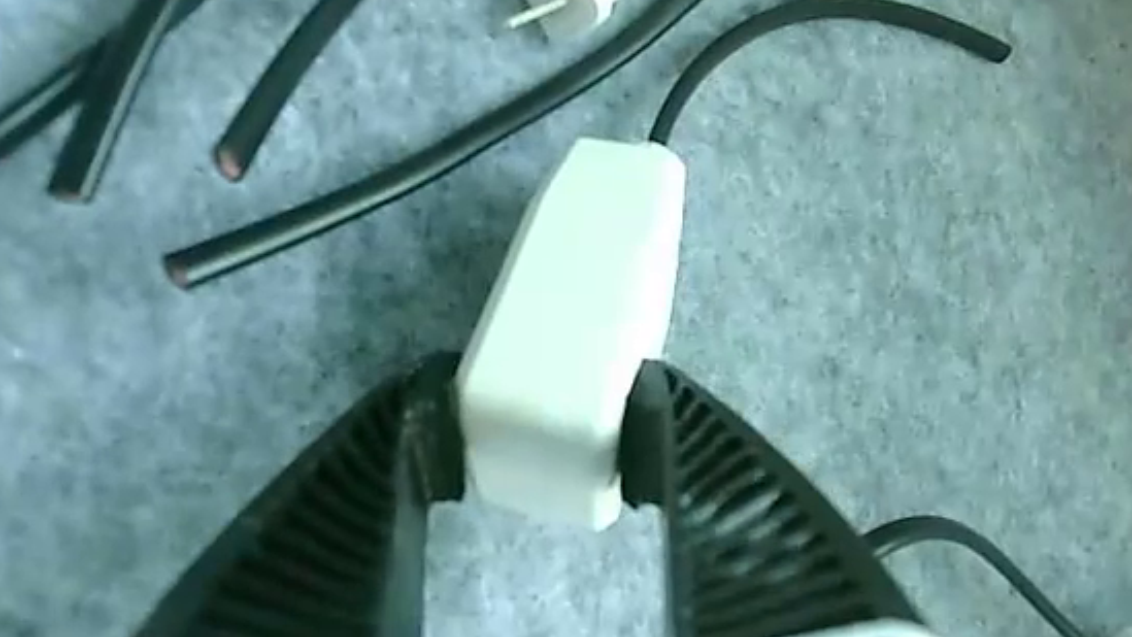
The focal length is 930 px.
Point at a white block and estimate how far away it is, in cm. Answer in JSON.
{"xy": [574, 302], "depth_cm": 11.5}
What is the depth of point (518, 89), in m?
0.158
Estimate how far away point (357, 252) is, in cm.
14.2
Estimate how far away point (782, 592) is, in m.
0.085
